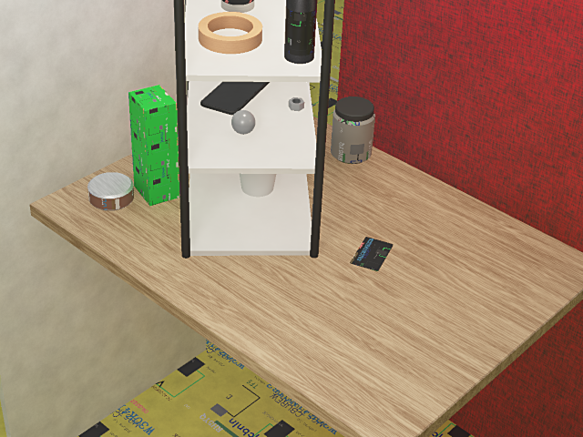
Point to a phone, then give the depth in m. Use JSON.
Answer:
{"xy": [232, 96], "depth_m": 1.977}

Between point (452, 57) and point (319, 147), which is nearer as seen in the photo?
point (319, 147)

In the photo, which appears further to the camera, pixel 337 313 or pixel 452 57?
pixel 452 57

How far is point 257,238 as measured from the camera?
1.936 meters

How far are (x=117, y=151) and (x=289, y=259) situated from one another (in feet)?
2.270

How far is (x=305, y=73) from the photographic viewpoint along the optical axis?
171.0 centimetres

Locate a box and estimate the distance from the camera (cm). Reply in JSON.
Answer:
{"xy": [154, 144], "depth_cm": 194.8}

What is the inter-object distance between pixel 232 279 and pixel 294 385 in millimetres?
272

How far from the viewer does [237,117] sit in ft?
6.106

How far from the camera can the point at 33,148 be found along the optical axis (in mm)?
2241

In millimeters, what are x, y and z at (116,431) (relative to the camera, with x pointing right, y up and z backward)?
(-459, -557, -2809)

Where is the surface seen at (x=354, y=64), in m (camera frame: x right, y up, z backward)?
(0.151, 0.368, -2.560)

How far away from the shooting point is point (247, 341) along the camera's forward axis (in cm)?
173.5

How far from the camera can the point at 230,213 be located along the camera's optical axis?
6.547 ft

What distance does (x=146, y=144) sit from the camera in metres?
1.940

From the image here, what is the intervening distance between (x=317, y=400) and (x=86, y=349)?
1164 mm

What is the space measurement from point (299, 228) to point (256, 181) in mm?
129

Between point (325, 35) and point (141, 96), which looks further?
point (141, 96)

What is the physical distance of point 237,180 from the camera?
6.831 feet
